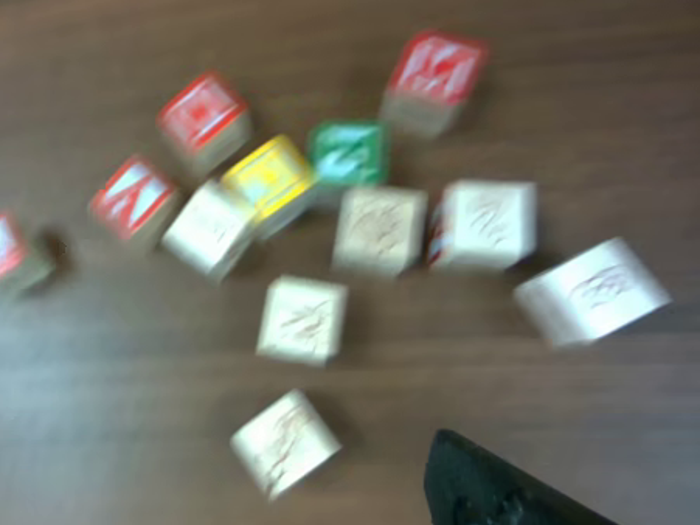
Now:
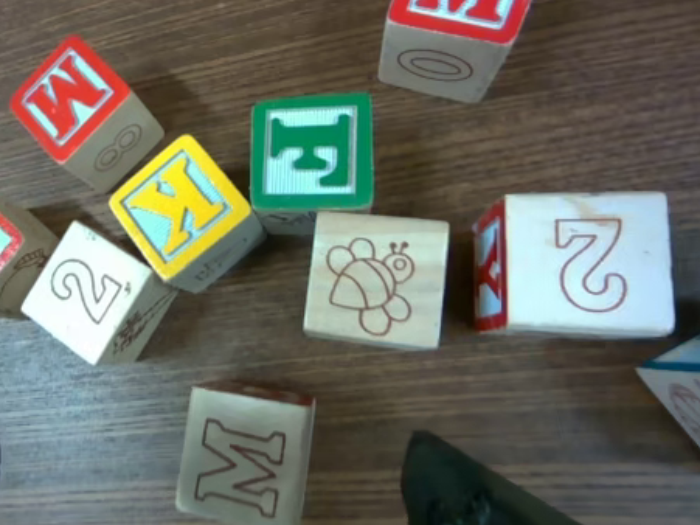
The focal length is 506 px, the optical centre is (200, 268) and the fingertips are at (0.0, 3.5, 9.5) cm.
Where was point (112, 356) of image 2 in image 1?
[221, 265]
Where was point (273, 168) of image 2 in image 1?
[329, 159]
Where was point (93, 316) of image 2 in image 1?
[214, 238]
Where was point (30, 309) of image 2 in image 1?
[176, 234]
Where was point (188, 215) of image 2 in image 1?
[277, 182]
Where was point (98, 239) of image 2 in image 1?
[220, 195]
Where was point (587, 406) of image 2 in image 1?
[486, 309]
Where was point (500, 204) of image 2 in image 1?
[450, 186]
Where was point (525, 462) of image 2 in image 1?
[451, 337]
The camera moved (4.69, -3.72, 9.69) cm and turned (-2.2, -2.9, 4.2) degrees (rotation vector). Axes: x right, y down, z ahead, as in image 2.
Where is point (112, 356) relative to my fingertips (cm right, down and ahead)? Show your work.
Same point in image 1: (221, 265)
Lens distortion: small
Without the rotation = (221, 265) rotated by (2.2, 2.9, -4.2) degrees = (246, 243)
Disparity in x = 246 - 112 = 134 px
Pixels from centre = 246 - 200 = 46 px
Depth = (focal length * move right - pixels from centre * move ahead) / disparity = (506 * 4.69 - 46 * 9.69) / 134 = (2373.14 - 445.74) / 134 = 1927.4 / 134 = 14.4 cm
Right of the camera = (x - centre x) * depth / focal length = (112 - 200) * 14.4 / 506 = -2.5 cm
Down from the camera = (y - centre y) * depth / focal length = (356 - 268) * 14.4 / 506 = 2.5 cm
From the fingertips = (right, down, depth) - fingertips = (-2.5, 2.5, 14.4) - (0.0, 3.5, 9.5) = (-2.5, -1.0, 4.9) cm
Would the fingertips close on that exact spot? no
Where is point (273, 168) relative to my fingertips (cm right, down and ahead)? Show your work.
Same point in image 1: (329, 159)
Lens distortion: small
Without the rotation = (329, 159) rotated by (2.2, 2.9, -4.2) degrees = (349, 126)
Disparity in x = 349 - 273 = 76 px
Pixels from centre = 349 - 200 = 149 px
Depth = (focal length * move right - pixels from centre * move ahead) / disparity = (506 * 4.69 - 149 * 9.69) / 76 = (2373.14 - 1443.81) / 76 = 929.33 / 76 = 12.2 cm
Right of the camera = (x - centre x) * depth / focal length = (273 - 200) * 12.2 / 506 = 1.8 cm
Down from the camera = (y - centre y) * depth / focal length = (168 - 268) * 12.2 / 506 = -2.4 cm
From the fingertips = (right, down, depth) - fingertips = (1.8, -2.4, 12.2) - (0.0, 3.5, 9.5) = (1.8, -5.9, 2.7) cm
Would the fingertips close on that exact spot? no
